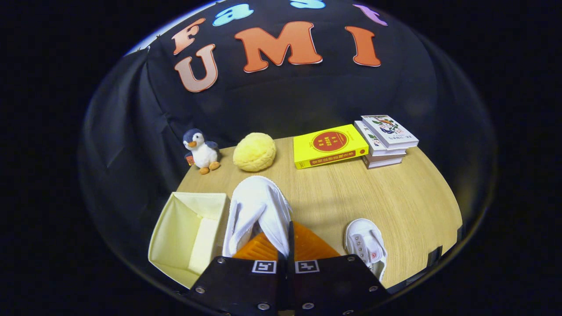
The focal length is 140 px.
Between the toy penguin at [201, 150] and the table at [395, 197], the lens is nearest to the table.
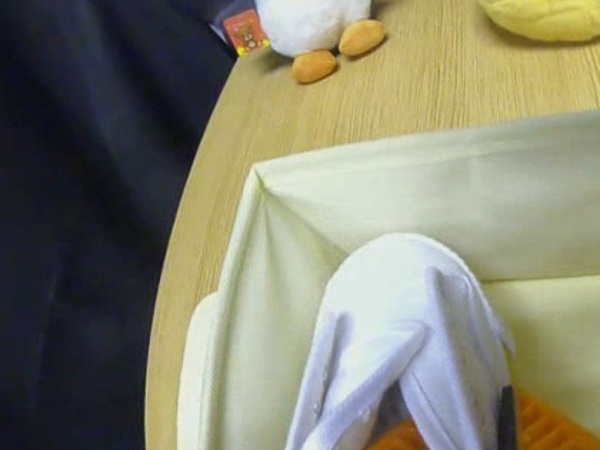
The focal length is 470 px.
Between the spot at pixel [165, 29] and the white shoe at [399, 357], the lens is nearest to the white shoe at [399, 357].
